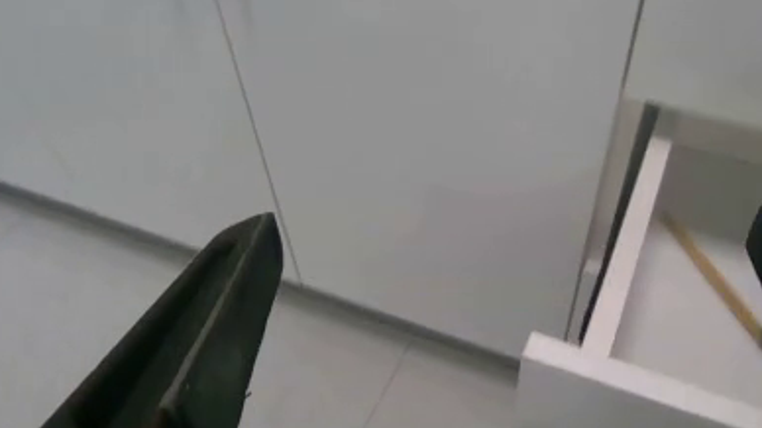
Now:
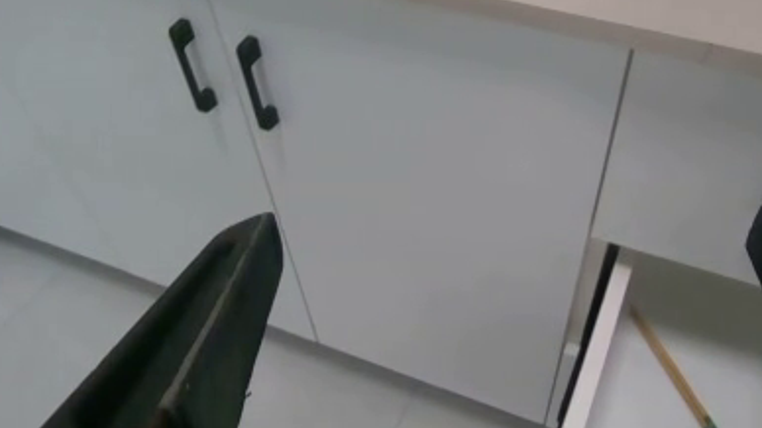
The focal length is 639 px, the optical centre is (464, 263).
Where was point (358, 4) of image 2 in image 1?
out of view
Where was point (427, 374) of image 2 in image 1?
[424, 315]
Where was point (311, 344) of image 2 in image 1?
[295, 290]
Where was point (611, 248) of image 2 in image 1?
[649, 112]
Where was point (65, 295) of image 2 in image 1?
[26, 247]
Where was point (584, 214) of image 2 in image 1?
[614, 52]
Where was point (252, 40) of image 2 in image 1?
out of view
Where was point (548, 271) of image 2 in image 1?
[569, 146]
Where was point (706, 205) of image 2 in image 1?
out of view
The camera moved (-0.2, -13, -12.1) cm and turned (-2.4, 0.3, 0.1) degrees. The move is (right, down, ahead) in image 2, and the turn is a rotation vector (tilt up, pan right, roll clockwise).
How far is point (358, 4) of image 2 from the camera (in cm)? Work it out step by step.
In image 1: out of view, so can't triangulate
Estimated depth ≈ 50.0 cm
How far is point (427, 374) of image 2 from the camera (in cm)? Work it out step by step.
In image 1: (424, 315)
Lens distortion: small
Corrected for the turn = (424, 315) rotated by (2.4, -0.3, -0.1) degrees = (421, 288)
Shift in y = 288 - 374 = -86 px
Pixels from centre = 288 - 263 = 25 px
Depth = (focal length * move down - pixels from centre * move ahead) / shift = (639 * (-13) - 25 * (-12.1)) / (-86) = (-8307 - (-302.5)) / (-86) = -8004.5 / (-86) = 93.1 cm
